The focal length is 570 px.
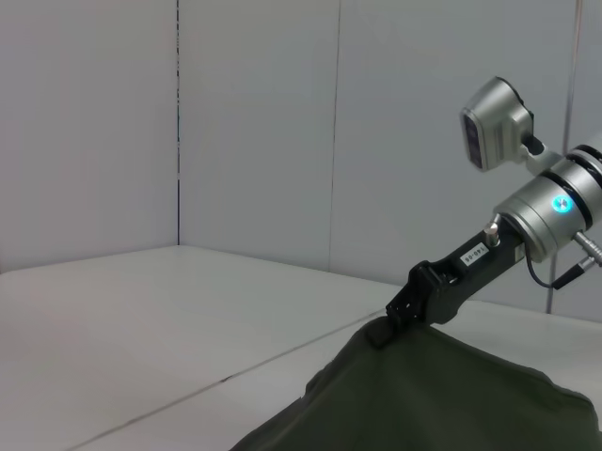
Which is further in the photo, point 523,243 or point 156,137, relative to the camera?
point 156,137

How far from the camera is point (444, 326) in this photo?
2.456 ft

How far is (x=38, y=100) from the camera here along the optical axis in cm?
95.0

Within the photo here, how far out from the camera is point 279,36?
3.348ft

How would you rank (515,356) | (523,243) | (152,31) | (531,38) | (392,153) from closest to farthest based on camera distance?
(523,243) < (515,356) < (531,38) < (392,153) < (152,31)

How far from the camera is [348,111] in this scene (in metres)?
0.962

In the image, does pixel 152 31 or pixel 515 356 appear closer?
pixel 515 356

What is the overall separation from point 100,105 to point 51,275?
12.55 inches

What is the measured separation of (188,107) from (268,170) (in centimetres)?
23.1

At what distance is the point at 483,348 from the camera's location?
673 mm

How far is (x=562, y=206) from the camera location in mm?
448

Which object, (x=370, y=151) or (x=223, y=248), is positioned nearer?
(x=370, y=151)

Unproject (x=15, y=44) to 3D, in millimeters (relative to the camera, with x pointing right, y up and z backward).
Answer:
(-440, 292, -914)

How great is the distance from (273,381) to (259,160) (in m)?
0.586

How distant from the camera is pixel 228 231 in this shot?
44.80 inches

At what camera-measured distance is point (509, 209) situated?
458 millimetres

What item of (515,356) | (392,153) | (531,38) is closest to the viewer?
(515,356)

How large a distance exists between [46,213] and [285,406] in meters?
0.657

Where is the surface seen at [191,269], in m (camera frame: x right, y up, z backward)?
(-0.181, -0.070, -1.006)

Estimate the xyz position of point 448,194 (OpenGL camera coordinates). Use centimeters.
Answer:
(23.6, 5.4, -88.2)

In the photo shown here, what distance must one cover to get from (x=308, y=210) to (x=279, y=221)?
0.223 feet

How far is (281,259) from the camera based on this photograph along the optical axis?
107.3cm

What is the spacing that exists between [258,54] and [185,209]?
352mm
